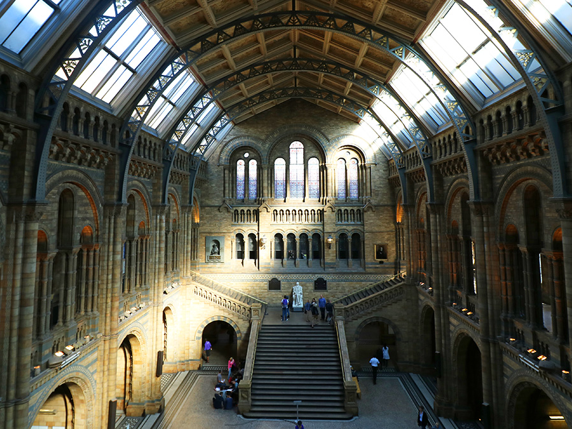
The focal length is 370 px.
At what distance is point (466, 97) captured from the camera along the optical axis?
14971mm

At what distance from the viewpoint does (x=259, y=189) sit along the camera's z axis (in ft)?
101

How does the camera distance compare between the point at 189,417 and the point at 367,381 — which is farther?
the point at 367,381

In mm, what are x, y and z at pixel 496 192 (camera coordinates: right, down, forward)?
(8405, -864, 14413)

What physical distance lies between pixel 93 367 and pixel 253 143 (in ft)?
66.3

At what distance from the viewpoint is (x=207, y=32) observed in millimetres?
16175

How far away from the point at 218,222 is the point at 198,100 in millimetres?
12313

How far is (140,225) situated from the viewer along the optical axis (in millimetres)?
20328

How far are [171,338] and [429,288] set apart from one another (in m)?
16.9

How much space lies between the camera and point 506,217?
13.8m

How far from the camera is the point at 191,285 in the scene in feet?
85.3

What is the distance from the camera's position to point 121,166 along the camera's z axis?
16.6 meters

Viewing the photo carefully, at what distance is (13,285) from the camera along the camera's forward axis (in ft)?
35.6

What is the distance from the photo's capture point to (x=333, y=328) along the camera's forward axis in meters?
24.2

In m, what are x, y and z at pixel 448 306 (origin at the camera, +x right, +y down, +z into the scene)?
(8.72, 4.90, 19.46)

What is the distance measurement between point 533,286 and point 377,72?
1336cm

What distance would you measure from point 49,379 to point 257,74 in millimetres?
16659

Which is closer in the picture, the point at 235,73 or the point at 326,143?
the point at 235,73

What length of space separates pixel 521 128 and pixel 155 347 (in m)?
20.1

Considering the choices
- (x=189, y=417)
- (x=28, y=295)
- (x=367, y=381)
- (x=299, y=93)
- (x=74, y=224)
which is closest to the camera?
(x=28, y=295)

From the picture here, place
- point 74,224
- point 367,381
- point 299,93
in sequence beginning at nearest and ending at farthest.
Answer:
point 74,224 → point 367,381 → point 299,93

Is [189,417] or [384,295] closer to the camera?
[189,417]

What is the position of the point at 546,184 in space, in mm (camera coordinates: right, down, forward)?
(8084, -925, 11082)
